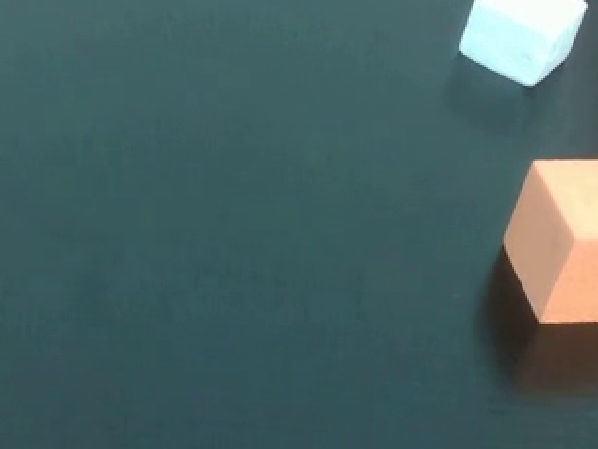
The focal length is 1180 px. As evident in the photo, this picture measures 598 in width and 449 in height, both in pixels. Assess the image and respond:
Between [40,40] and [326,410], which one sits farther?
[40,40]

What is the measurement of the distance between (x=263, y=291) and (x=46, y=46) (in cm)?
14.7

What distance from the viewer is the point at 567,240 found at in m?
0.360

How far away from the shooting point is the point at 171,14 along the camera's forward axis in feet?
1.577

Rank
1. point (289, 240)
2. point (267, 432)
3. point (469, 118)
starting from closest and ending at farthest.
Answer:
point (267, 432) < point (289, 240) < point (469, 118)

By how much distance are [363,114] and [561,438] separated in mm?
155

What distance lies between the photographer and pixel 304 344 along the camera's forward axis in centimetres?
35.7

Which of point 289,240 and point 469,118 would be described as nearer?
point 289,240

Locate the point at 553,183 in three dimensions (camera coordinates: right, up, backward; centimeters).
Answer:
(8.0, 1.3, -37.3)

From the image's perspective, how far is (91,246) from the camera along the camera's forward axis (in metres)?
0.372

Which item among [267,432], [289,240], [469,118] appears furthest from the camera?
[469,118]

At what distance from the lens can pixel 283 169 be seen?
41.8cm

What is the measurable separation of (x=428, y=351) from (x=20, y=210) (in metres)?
0.137

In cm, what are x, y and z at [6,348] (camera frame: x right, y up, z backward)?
(-8.3, -3.5, -33.6)

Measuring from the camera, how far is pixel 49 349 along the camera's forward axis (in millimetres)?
338

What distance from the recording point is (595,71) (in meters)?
0.502

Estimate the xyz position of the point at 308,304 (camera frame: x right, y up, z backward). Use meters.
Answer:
(0.003, -0.025, -0.370)

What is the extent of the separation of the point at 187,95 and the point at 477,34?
126 mm

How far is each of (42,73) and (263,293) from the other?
0.435 ft

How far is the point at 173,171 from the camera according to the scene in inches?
16.01

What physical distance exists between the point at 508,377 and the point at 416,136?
118 millimetres

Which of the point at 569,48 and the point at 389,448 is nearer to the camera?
the point at 389,448

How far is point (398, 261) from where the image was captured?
0.392 metres
